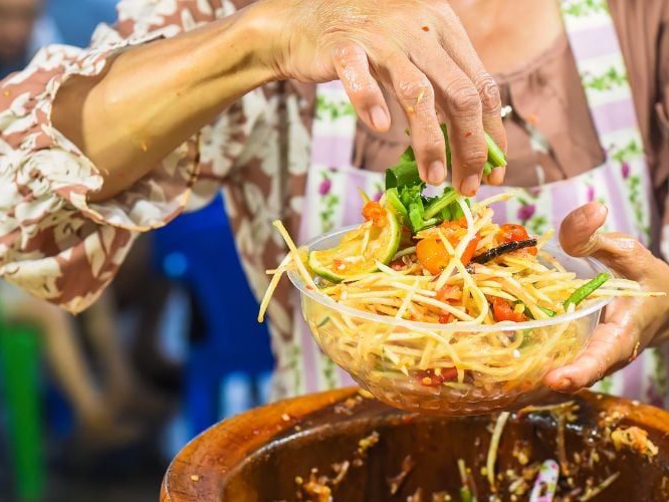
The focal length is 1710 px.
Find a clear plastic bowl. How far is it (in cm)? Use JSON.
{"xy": [484, 347], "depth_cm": 83.4}
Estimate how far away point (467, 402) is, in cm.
85.6
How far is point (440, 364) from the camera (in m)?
0.835
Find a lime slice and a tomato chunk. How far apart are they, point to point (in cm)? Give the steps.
Lime slice: pixel (359, 250), depth ~ 90.7 cm
Tomato chunk: pixel (439, 251), depth ~ 87.9 cm
Gap across the image ~ 4.3 cm
Depth gap = 90.7 - 87.9 = 2.8 cm
Straight-line distance = sqrt(gap across the image**2 + depth gap**2) = sqrt(4.3**2 + 2.8**2) = 5.1 cm
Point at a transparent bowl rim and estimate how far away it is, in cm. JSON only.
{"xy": [455, 324], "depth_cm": 82.0}
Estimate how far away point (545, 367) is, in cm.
85.9
